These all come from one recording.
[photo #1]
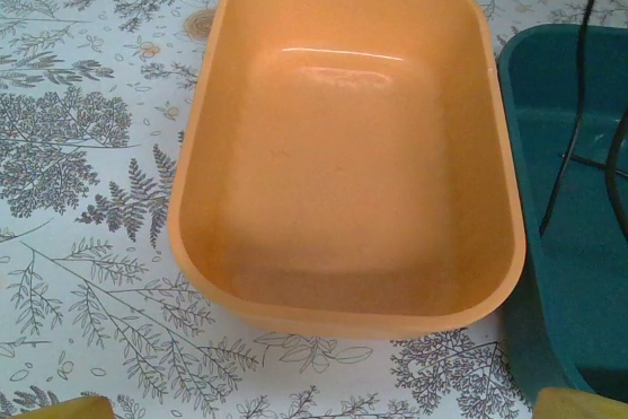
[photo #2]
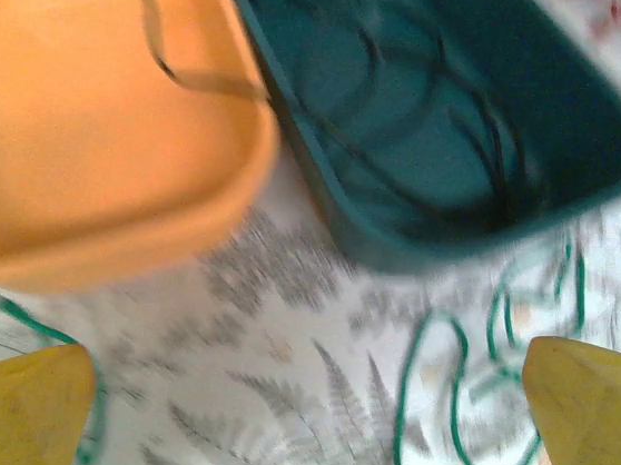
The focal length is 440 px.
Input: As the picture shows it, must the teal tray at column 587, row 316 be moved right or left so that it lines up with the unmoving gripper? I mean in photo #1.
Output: left
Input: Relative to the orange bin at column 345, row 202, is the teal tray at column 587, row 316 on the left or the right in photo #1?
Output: right
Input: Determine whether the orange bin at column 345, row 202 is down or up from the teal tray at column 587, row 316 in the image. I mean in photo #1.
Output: up
